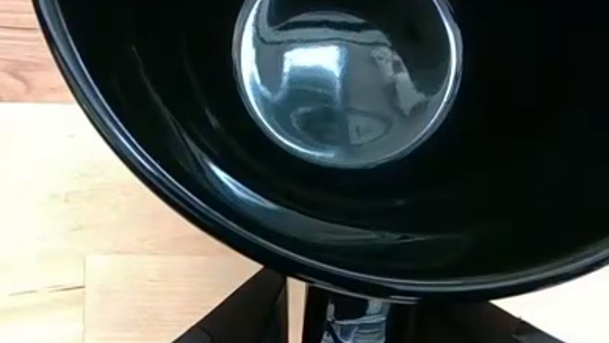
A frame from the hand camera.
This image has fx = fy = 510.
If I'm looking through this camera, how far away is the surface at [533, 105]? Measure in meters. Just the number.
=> 0.114
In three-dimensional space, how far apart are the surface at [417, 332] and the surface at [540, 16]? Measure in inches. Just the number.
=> 3.0
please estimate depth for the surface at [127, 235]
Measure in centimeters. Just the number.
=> 15.4
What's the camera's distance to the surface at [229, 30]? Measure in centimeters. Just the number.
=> 13.1
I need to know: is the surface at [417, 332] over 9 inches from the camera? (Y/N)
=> N
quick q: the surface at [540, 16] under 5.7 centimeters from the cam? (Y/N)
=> N
